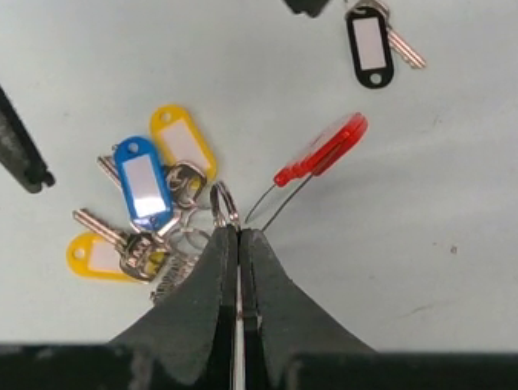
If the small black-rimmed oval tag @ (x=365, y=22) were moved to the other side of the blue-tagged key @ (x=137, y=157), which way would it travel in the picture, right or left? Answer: left
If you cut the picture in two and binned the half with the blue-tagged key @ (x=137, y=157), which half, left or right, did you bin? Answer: left
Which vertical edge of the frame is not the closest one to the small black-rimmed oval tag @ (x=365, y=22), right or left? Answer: left
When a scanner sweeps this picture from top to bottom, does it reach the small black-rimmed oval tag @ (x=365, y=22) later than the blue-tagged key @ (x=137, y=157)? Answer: no
